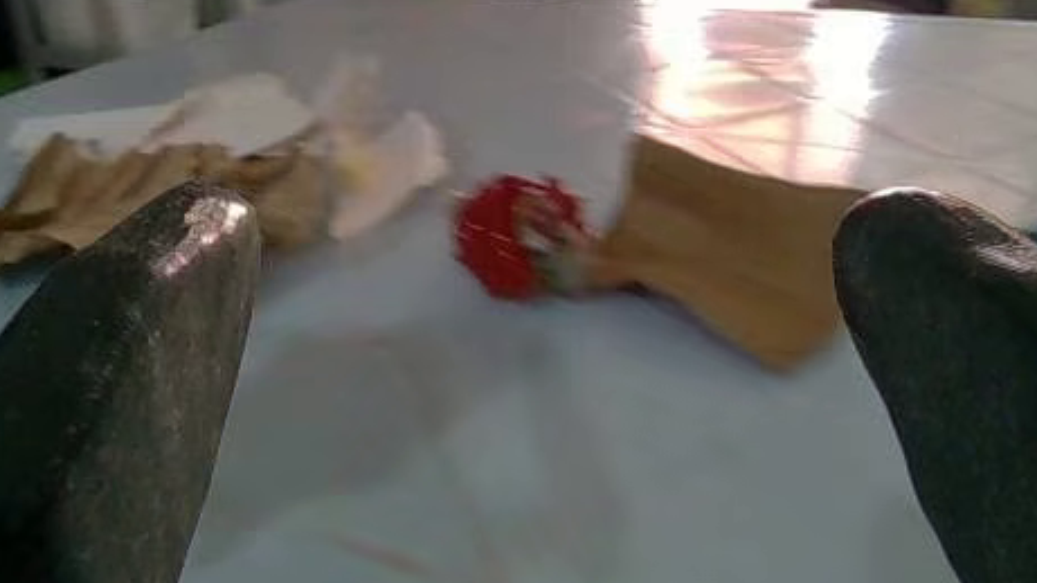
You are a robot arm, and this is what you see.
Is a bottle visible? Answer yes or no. no
What's the grasp width for the red scrap? around 4.7cm
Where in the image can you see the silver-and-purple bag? I don't see any silver-and-purple bag in this image.
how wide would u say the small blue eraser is No small blue eraser in view, so I can't say.
